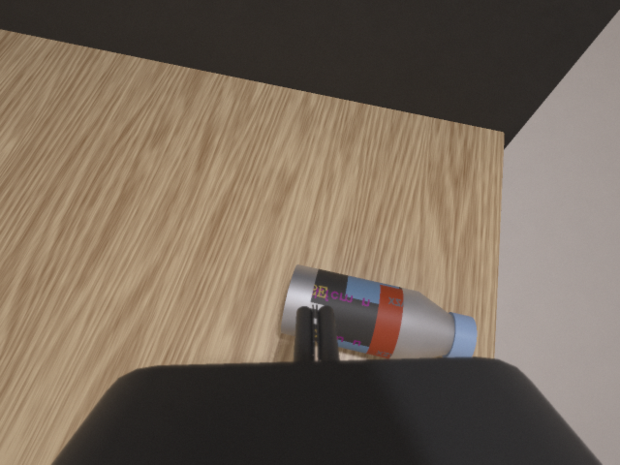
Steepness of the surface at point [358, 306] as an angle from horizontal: 2 deg
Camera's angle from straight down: 24 deg
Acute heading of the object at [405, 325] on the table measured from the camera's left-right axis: 13 deg
